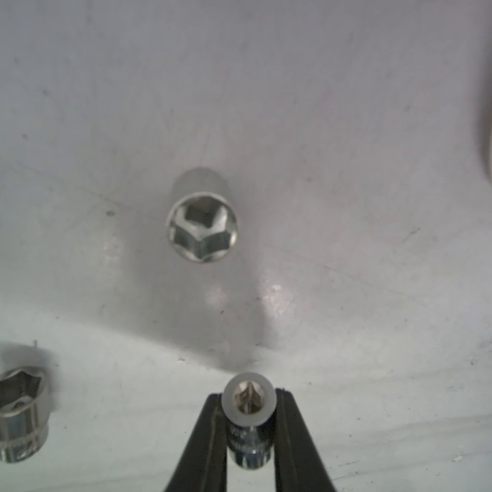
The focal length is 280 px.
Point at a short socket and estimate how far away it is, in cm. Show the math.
Position in the image: (15, 416)
Opposite edges: (10, 370), (29, 457)
Apparent size = √((29 - 10)² + (457 - 370)²) = 89 px
Actual size ≈ 2.7 cm
Distance from the camera = focal length × actual size / apparent size = 280 × 2.7 / 89 = 8.5 cm
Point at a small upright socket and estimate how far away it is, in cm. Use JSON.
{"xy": [249, 445], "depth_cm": 7.9}
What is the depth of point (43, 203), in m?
0.067
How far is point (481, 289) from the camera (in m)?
0.109
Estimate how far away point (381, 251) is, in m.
0.092
